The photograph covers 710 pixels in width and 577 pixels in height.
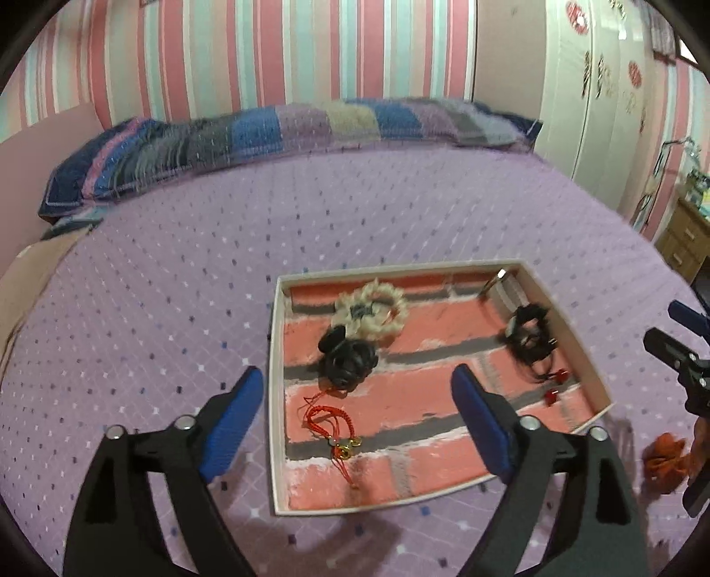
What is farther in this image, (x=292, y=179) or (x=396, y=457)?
(x=292, y=179)

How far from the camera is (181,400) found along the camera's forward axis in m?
0.22

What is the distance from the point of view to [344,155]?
30.00 inches

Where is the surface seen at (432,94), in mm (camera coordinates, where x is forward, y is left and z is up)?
(1258, -452, 1156)

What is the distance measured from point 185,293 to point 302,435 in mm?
262

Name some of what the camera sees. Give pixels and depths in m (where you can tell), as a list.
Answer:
- pillow (249, 133): 0.724 m
- striped wall (275, 49)
- tray (278, 400): 0.213 m

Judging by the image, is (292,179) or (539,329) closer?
(539,329)

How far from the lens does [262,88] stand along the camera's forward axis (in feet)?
3.50

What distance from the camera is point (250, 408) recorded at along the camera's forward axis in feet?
0.32

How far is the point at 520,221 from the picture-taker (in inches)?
18.95

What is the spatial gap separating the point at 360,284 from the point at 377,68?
4.716 ft

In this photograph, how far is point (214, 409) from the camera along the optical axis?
78mm

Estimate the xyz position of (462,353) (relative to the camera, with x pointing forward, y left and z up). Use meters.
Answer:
(0.267, -0.112, -0.065)

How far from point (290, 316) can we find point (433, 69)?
1640 mm

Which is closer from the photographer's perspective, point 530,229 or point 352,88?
point 530,229

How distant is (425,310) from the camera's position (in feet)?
1.02

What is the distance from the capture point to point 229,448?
0.07m

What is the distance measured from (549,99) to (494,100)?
384mm
